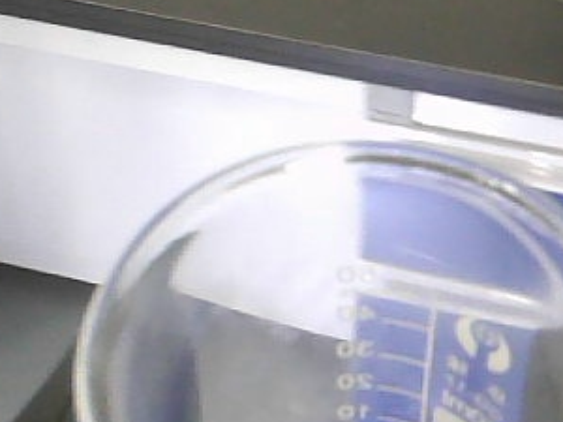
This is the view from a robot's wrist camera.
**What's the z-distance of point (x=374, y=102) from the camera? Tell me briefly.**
Its depth is about 67.6 centimetres.

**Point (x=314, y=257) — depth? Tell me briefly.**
11.4 centimetres from the camera.

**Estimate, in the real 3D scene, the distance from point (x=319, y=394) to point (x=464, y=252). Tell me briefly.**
Around 2.9 centimetres, point to point.

